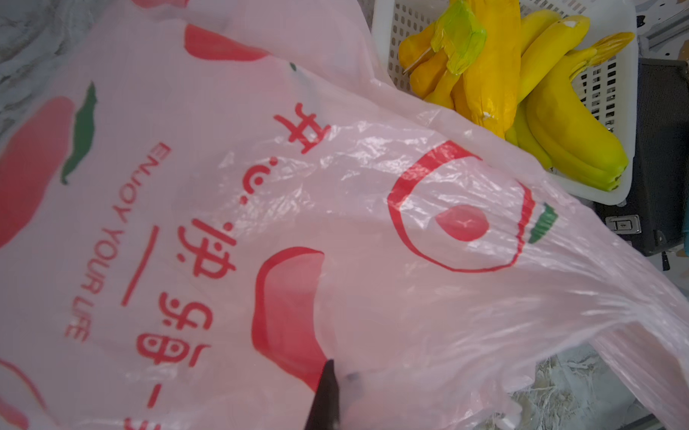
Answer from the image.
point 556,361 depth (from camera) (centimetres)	39.7
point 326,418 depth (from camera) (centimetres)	6.4
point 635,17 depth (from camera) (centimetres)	33.5
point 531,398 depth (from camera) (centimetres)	37.4
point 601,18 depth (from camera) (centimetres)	35.3
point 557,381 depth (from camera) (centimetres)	39.5
